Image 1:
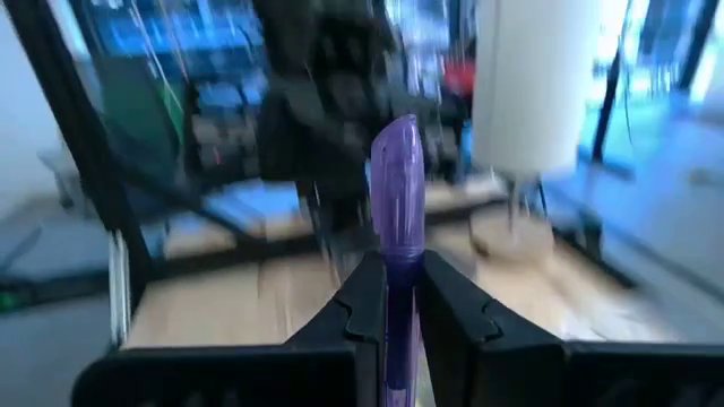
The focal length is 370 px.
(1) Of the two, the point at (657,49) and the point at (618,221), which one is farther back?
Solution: the point at (657,49)
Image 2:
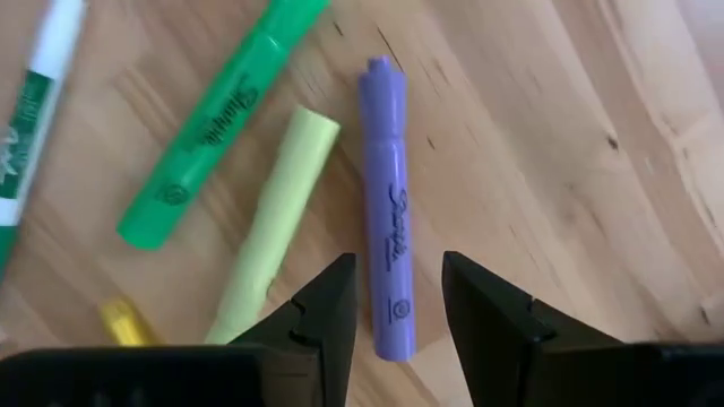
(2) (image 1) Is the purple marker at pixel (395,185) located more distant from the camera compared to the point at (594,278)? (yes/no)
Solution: no
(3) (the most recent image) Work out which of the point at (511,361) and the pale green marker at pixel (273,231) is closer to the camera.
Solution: the point at (511,361)
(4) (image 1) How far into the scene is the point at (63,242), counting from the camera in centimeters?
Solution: 261.1cm
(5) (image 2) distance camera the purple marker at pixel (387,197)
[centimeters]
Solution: 14.8cm
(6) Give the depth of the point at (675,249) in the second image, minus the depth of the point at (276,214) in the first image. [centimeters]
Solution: -65.3cm
